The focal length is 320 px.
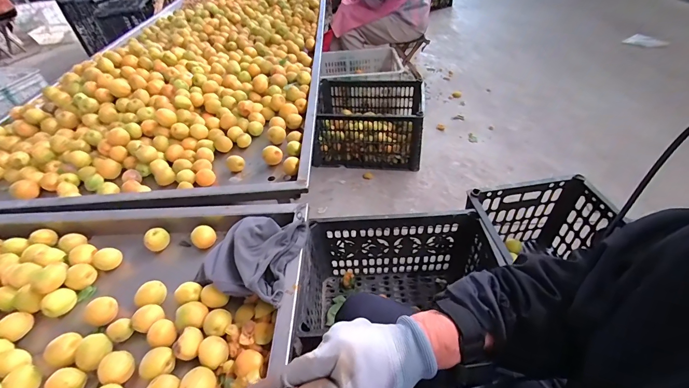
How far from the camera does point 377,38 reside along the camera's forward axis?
1.765 meters

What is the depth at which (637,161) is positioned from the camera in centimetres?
132.2

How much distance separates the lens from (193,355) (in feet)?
1.579

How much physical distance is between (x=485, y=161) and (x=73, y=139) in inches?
57.00

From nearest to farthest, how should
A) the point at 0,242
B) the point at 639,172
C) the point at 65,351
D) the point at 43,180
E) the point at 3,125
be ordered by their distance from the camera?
the point at 65,351
the point at 0,242
the point at 43,180
the point at 3,125
the point at 639,172

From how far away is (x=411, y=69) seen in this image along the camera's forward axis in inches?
77.11

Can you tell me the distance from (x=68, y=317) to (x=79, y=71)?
825 millimetres

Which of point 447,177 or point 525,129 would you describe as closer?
point 447,177

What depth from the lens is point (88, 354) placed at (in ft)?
1.613

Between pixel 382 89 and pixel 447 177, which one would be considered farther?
pixel 382 89

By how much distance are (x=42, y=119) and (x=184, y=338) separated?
2.925 ft

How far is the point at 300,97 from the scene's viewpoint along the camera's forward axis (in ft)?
3.372

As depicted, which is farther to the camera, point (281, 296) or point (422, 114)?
point (422, 114)

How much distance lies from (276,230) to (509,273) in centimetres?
39.4

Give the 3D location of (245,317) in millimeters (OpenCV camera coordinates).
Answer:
(-162, 203, 532)

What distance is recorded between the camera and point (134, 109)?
0.945 meters

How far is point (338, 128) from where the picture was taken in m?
1.351

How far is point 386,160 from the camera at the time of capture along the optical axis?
1.399 meters

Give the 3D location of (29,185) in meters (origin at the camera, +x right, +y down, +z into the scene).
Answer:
(-0.766, -0.021, 0.789)

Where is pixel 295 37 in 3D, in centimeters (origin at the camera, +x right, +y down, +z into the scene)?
(-21.6, -69.2, 143.1)

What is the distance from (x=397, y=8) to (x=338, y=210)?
3.798ft

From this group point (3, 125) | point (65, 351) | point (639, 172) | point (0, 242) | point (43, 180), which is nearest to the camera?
point (65, 351)

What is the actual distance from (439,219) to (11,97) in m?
2.210
